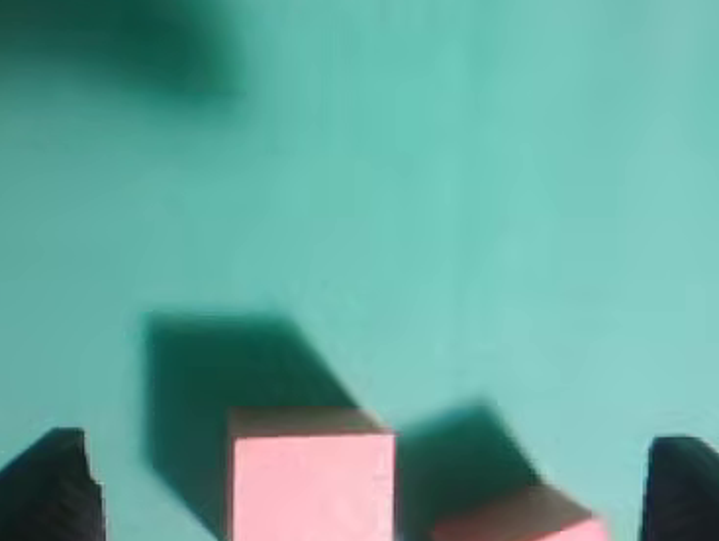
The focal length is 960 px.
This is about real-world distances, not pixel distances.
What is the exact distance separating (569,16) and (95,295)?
4.66 inches

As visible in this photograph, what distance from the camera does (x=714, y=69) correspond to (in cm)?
22.1

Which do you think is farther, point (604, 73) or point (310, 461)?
point (604, 73)

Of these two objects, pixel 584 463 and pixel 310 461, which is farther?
pixel 584 463

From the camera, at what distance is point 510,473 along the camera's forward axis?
0.698ft

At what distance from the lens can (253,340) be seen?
200 mm

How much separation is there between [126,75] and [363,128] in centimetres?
4.9

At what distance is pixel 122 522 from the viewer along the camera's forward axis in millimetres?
198

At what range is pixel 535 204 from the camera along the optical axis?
0.692ft

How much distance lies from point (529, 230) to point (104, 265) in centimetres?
9.0

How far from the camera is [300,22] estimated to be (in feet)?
0.648

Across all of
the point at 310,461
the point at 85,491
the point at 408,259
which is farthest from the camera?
the point at 408,259

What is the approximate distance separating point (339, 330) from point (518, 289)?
41 mm

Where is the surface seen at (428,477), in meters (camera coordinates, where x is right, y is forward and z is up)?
(0.015, 0.209, -0.044)

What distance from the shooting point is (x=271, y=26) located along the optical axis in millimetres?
196

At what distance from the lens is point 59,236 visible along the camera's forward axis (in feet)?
0.624

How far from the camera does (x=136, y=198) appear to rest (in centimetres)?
19.3

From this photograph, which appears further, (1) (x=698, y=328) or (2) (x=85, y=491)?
(1) (x=698, y=328)

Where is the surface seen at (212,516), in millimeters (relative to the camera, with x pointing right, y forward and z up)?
(-30, 201, -50)

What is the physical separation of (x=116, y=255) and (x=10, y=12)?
0.051 m

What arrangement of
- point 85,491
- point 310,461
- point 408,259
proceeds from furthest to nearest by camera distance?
point 408,259 > point 310,461 > point 85,491

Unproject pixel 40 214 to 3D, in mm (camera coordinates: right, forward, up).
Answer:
(-62, 189, 11)

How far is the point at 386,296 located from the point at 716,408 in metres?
0.082
